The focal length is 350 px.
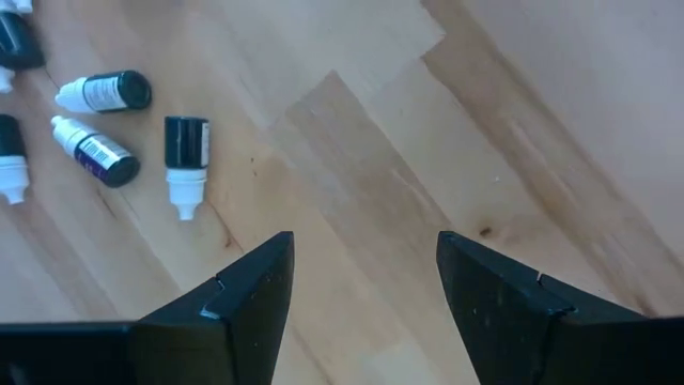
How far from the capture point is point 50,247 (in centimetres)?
20.1

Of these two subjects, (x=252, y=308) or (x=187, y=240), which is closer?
(x=252, y=308)

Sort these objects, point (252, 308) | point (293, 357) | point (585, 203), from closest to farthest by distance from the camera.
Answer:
point (252, 308) < point (585, 203) < point (293, 357)

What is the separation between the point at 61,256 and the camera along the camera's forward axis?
199mm

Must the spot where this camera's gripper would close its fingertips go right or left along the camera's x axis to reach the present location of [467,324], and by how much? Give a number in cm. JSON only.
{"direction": "right", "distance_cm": 2.1}

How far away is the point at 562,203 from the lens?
0.444 ft

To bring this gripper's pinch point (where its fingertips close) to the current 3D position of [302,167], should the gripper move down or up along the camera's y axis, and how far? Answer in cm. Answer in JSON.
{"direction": "up", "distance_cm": 2.9}

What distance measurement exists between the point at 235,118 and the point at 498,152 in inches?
4.57

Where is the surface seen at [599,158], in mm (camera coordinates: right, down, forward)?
(98, -12, 131)

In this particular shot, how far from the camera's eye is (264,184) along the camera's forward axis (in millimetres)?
164

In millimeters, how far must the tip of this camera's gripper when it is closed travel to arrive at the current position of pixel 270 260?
37

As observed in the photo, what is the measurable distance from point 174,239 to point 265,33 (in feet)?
0.363

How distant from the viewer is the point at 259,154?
163mm

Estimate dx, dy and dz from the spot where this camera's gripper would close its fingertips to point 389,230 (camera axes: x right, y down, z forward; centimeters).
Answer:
(1.1, -0.2, 4.4)

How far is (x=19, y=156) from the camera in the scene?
0.624ft

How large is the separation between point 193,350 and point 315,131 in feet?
0.387

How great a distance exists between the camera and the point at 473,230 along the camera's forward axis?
0.144 metres

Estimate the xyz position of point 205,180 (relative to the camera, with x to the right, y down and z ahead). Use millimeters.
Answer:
(-64, -5, 167)

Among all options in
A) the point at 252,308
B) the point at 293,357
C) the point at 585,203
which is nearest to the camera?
the point at 252,308

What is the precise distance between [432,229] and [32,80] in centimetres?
22.4

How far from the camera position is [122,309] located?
194 mm

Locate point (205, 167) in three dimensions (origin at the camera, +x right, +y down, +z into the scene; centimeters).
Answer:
(-6.4, -1.1, 16.4)

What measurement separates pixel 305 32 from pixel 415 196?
3.34 inches

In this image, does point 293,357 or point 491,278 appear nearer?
point 491,278

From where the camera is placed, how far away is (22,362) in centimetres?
3.5

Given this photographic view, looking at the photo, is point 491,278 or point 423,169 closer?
point 491,278

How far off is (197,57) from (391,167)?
0.105 metres
